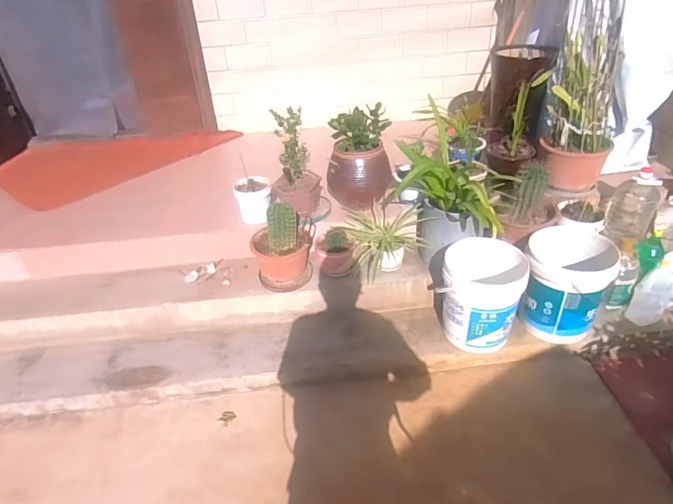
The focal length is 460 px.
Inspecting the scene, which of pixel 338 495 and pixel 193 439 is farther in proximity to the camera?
pixel 193 439

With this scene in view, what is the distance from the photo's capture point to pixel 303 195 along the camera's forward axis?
6.431 feet

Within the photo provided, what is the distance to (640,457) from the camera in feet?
4.811

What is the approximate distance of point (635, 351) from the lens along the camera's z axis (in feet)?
5.906

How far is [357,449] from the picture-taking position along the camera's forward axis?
154.4 centimetres

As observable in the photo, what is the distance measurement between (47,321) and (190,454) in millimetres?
820

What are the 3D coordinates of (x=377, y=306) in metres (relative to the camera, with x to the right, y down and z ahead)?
(0.173, 0.228, 1.919)

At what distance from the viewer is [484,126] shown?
2.410m

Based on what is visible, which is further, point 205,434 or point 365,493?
point 205,434

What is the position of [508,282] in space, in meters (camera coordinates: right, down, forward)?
(0.600, 0.106, 1.596)

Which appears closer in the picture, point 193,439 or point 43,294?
point 193,439

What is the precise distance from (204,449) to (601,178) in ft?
6.358

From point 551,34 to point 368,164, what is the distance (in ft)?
3.962

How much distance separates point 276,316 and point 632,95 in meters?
1.821

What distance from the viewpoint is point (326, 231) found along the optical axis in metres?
1.910

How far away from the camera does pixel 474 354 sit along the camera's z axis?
172.7cm

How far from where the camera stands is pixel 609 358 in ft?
5.892

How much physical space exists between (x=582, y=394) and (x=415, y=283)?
728 mm

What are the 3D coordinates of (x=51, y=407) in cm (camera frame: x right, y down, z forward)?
(-109.1, 59.6, 174.5)

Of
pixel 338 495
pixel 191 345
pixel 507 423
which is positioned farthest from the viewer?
pixel 191 345

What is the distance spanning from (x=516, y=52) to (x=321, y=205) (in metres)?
1.223

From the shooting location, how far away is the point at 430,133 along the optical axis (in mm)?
2446

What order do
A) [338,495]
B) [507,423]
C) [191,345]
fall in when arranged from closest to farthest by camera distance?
[338,495] < [507,423] < [191,345]
